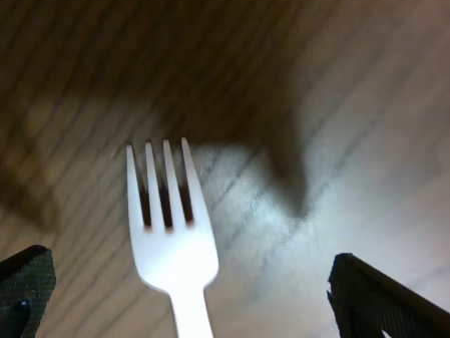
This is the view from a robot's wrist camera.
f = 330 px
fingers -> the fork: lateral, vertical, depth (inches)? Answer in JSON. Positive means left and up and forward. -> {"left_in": 0.2, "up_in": 0.0, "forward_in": 0.4}
